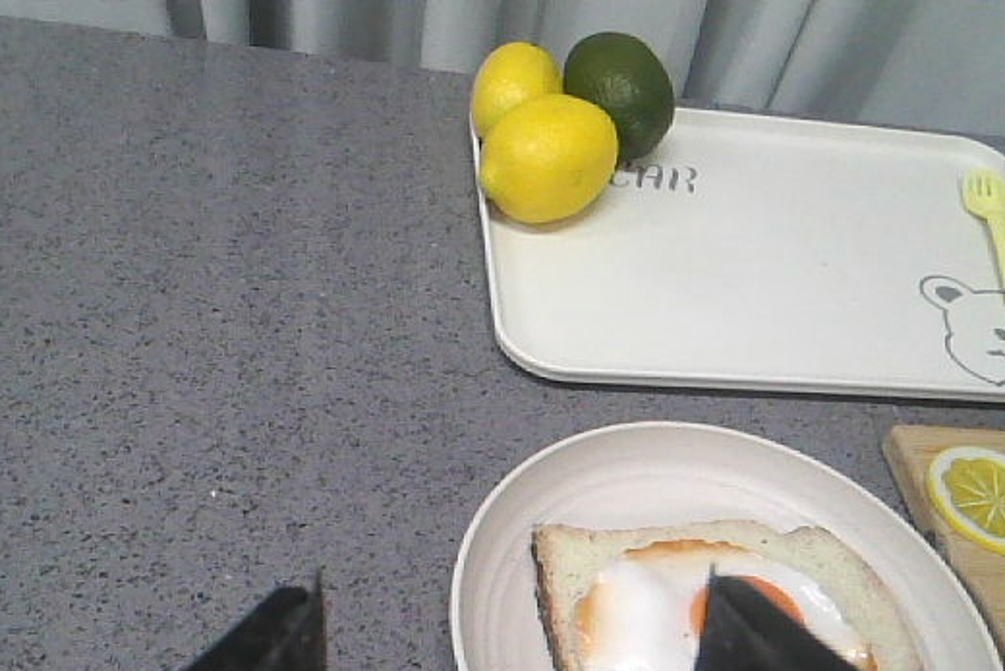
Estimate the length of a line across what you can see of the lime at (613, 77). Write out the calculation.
True size ≈ 7.6 cm
Edges: (581, 40), (662, 134)
Size in the image = sqrt((662 - 581)^2 + (134 - 40)^2) = 124 px
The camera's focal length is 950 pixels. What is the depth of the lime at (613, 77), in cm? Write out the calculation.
Distance = focal length * true size / size in the image = 950 * 7.6 / 124 = 58.2 cm
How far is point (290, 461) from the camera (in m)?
0.391
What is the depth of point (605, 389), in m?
0.451
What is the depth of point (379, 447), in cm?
40.3
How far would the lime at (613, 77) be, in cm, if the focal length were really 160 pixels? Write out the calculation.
Distance = focal length * true size / size in the image = 160 * 7.6 / 124 = 9.8 cm
